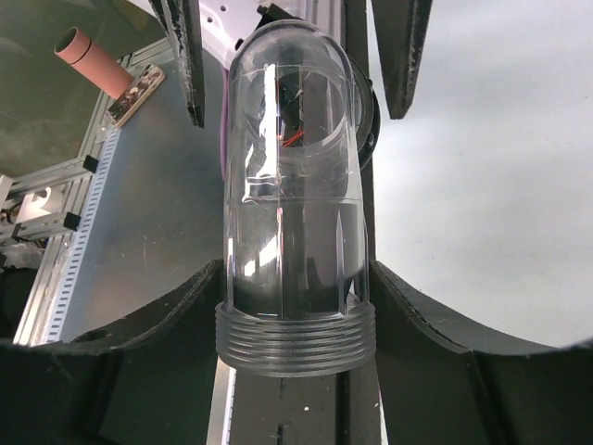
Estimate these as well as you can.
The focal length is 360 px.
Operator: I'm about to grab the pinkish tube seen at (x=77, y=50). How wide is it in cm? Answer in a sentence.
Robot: I'd say 6 cm.
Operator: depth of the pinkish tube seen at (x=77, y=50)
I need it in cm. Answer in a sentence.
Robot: I'd say 67 cm.
